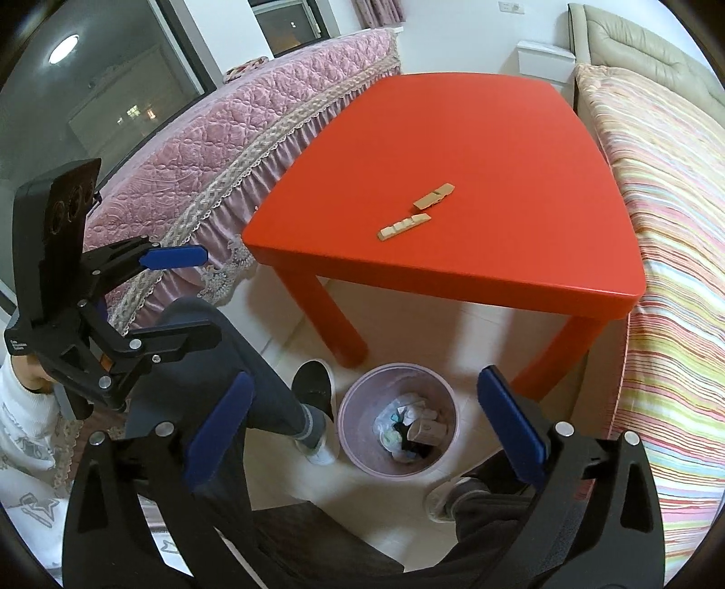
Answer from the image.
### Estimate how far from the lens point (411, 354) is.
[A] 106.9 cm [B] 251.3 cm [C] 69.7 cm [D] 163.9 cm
[C]

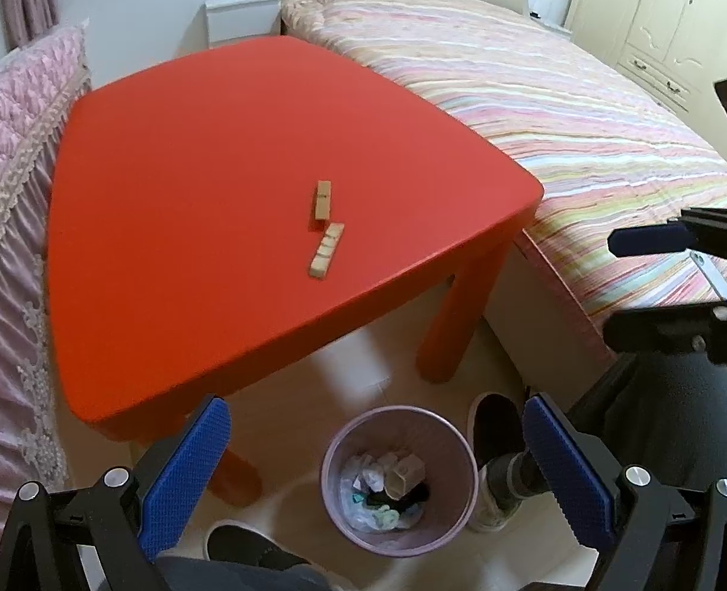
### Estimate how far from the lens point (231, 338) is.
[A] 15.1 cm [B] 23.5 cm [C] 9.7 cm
[B]

